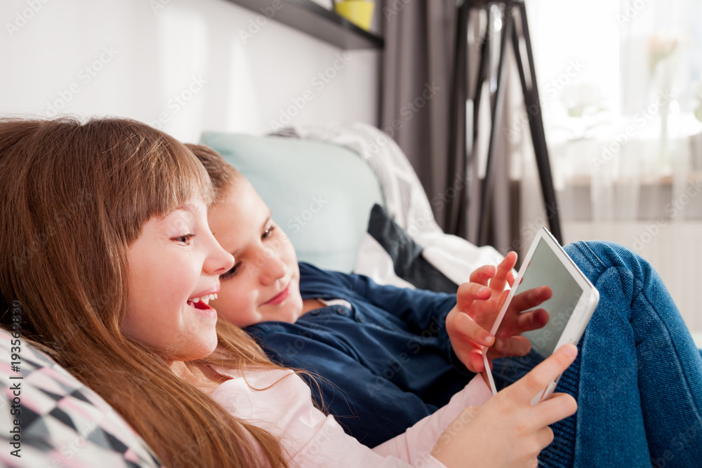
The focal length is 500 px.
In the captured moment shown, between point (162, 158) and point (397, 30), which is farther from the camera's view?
point (397, 30)

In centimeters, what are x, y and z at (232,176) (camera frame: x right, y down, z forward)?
(-20, -10, 85)

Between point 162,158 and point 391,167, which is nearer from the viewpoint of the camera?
point 162,158

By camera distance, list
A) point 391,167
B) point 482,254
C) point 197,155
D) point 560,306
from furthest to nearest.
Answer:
point 391,167 → point 482,254 → point 197,155 → point 560,306

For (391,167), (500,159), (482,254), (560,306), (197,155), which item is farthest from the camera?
(500,159)

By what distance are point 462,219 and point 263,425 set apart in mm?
1471

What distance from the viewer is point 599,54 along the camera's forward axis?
6.09ft

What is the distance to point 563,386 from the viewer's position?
51 cm

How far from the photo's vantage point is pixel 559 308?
1.46ft

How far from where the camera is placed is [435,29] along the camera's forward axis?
218 cm

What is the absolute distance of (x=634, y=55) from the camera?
5.81 feet

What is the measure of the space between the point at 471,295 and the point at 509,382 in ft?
0.49

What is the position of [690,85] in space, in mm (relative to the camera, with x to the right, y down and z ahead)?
(1164, -510, 1700)

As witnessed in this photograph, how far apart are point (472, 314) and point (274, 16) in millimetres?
1258

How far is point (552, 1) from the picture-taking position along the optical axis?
1941 millimetres

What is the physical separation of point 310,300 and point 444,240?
1.80ft

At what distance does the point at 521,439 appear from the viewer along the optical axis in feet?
1.47

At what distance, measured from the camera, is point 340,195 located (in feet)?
3.95

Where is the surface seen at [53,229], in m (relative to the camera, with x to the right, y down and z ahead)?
(-0.30, 0.00, 0.50)

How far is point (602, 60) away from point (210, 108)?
144cm

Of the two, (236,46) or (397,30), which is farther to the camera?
(397,30)

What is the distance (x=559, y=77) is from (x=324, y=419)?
1812 mm

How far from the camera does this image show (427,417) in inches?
25.2
